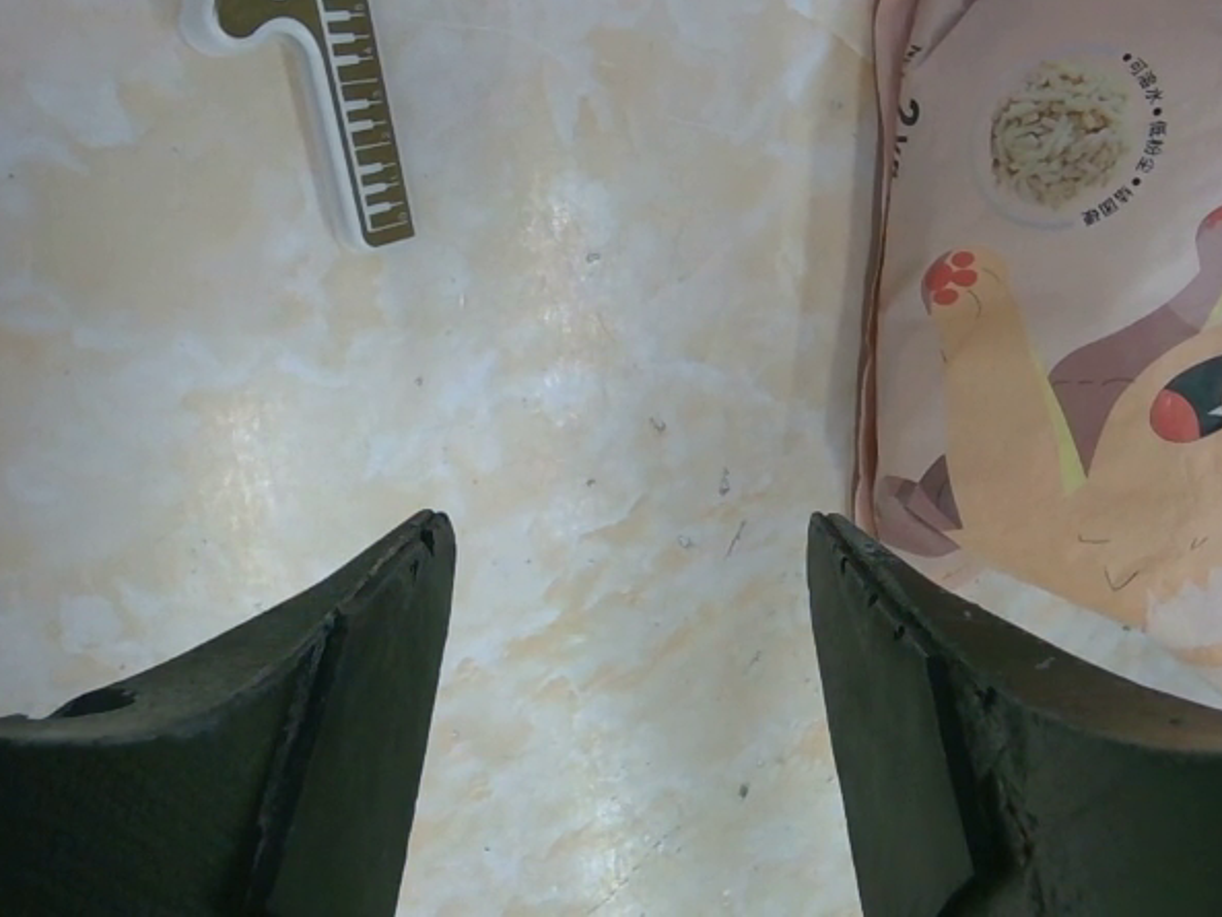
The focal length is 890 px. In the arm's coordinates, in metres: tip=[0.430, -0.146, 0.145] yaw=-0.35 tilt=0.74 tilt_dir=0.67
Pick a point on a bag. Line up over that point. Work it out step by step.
Bag: at (1175, 433)
Spot straight below the gripper: (440, 387)
Gap right in the picture ≈ 0.180 m
Gap up in the picture ≈ -0.009 m
Picture right, in the arm's axes = (cos(yaw), sin(yaw)) = (cos(-0.35), sin(-0.35)) = (0.939, -0.343)
Picture up, in the arm's axes = (-sin(yaw), cos(yaw)) = (0.343, 0.939)
Move = gap right × picture right + gap up × picture up = 0.180 × (0.939, -0.343) + (-0.009) × (0.343, 0.939) = (0.166, -0.070) m
Goal = tip + move = (0.430, -0.146) + (0.166, -0.070) = (0.596, -0.216) m
Length of the move = √(0.166² + (-0.070)²) = 0.180 m
Already lined up (within 0.02 m)? 0.180 ≥ 0.02, so no
